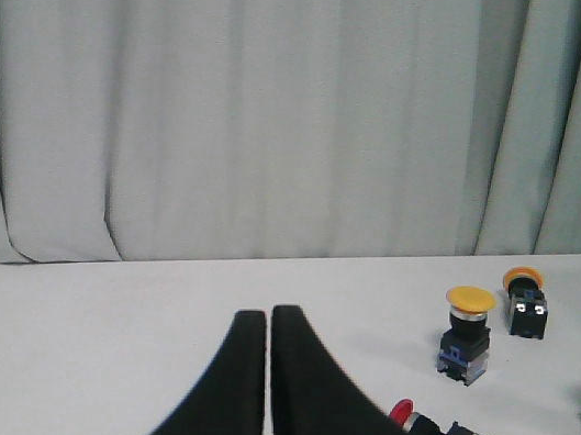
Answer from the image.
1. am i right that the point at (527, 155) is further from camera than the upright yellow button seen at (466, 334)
Yes.
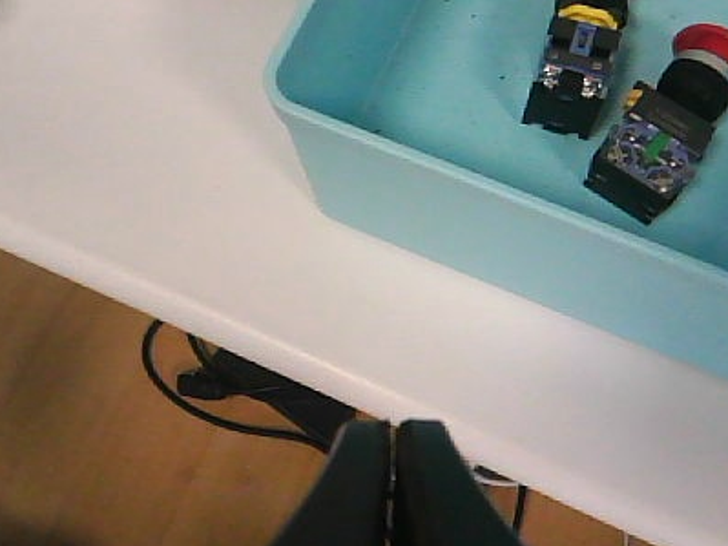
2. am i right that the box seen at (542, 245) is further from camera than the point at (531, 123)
No.
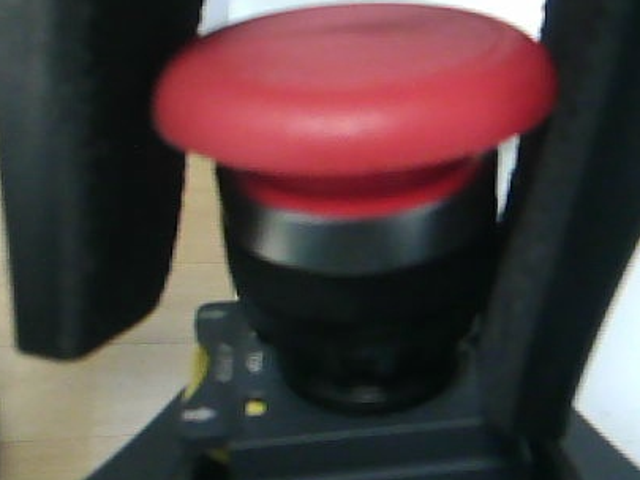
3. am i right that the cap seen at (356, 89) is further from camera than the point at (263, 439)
No.
